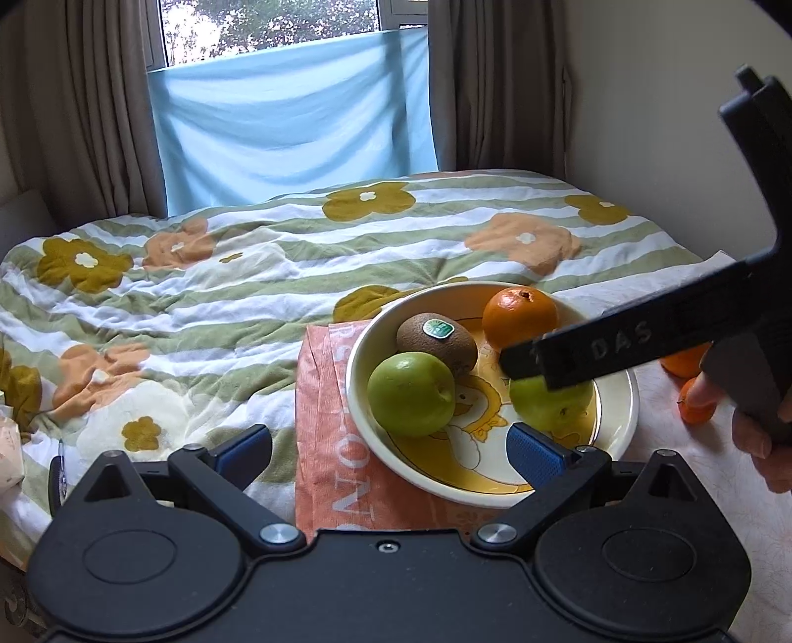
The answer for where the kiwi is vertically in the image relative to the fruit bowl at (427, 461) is up.
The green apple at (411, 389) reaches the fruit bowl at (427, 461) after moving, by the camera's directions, 0 inches to the right, 2 inches down and 0 inches forward.
